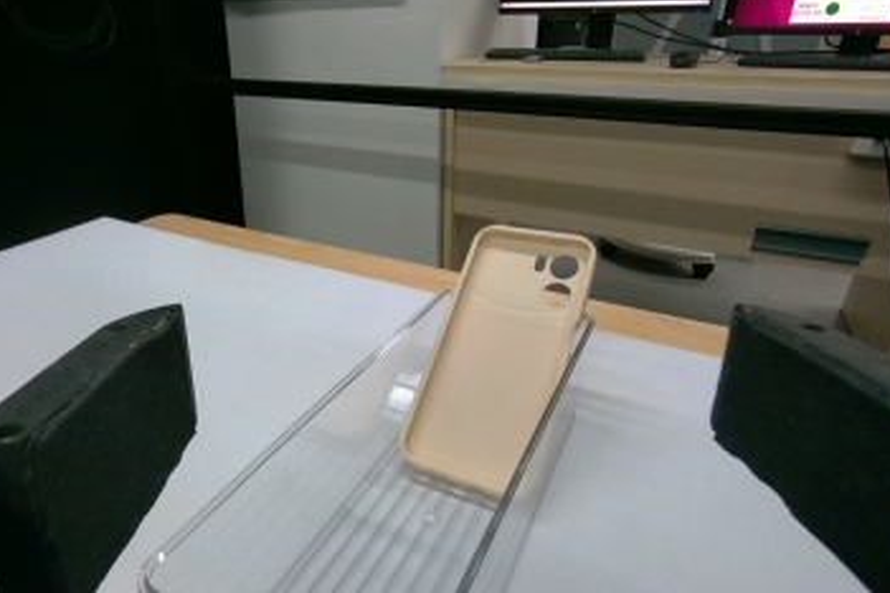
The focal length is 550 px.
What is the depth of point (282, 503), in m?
0.248
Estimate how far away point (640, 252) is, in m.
1.990
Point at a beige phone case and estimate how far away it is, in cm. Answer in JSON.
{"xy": [495, 371], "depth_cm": 32.8}
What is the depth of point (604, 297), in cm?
184.0
